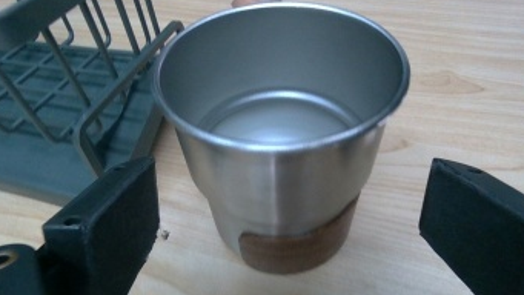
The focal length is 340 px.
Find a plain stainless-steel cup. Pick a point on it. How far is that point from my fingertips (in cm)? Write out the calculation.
Where the fingertips would meet: at (282, 180), depth ~ 11.2 cm
Plain stainless-steel cup: at (281, 76), depth ~ 14.3 cm
Forward = object depth - fingertip depth = 14.3 - 11.2 = 3.1 cm
Right of the fingertips ~ 0.2 cm
Down from the fingertips ~ -4.3 cm
Total distance = sqrt(forward**2 + right**2 + down**2) = sqrt(3.1**2 + 0.2**2 + (-4.3)**2) = 5.3 cm
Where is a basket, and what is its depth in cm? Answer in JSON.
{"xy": [16, 126], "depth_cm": 16.4}
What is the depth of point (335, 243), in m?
0.137
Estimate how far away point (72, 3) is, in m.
0.111
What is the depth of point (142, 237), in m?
0.081
